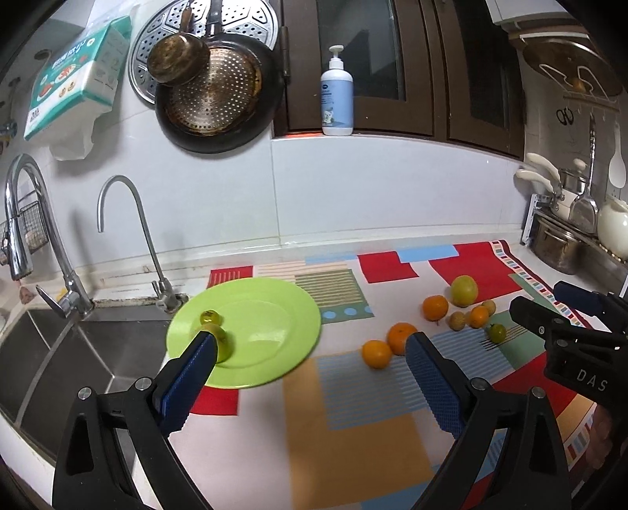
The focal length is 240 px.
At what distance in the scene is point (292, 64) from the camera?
0.351m

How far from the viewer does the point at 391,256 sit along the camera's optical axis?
470 millimetres

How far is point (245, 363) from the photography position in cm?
26.9

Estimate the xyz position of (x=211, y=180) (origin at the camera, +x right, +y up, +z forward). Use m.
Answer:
(-0.181, 0.155, 0.389)

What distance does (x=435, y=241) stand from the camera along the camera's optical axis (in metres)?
0.492

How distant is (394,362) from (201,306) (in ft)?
0.965

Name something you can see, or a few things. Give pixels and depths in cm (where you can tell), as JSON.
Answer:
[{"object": "steel sink", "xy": [70, 353]}, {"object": "green apple", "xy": [224, 345], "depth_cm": 26.1}, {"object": "small green tomato", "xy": [497, 332], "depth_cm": 25.3}, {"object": "green plate", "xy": [271, 313], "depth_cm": 34.8}, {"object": "large yellow-green fruit", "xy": [464, 290], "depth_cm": 32.1}, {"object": "small green fruit", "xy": [210, 316], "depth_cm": 31.0}]

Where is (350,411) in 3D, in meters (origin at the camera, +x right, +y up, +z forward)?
(0.040, -0.148, 0.212)

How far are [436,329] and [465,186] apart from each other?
361 mm

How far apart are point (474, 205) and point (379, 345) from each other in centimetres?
46.0

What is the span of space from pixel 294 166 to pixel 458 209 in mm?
387

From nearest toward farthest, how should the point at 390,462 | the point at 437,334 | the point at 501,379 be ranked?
the point at 390,462 → the point at 501,379 → the point at 437,334

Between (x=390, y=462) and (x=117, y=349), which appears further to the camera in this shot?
(x=117, y=349)

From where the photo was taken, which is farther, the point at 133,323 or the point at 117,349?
the point at 133,323

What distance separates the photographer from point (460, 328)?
0.287 meters

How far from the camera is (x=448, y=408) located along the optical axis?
0.205ft

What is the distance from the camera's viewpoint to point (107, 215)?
376mm

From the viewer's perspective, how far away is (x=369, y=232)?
18.94 inches
